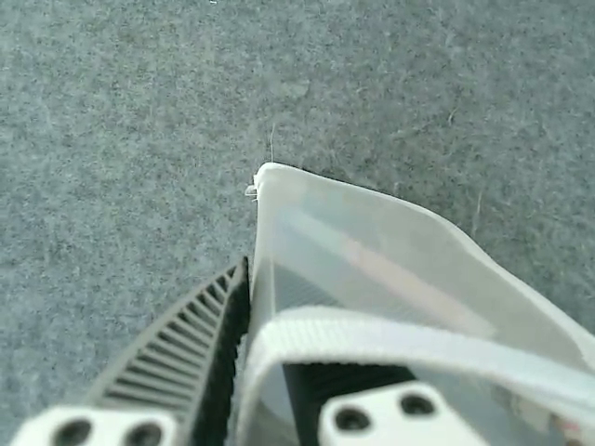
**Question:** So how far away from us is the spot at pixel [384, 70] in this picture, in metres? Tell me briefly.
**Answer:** About 0.252 m.

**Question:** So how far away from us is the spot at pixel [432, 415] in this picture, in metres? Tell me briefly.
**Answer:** About 0.072 m.

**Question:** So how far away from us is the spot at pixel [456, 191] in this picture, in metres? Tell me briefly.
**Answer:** About 0.250 m.

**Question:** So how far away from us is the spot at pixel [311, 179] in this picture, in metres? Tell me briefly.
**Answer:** About 0.244 m.

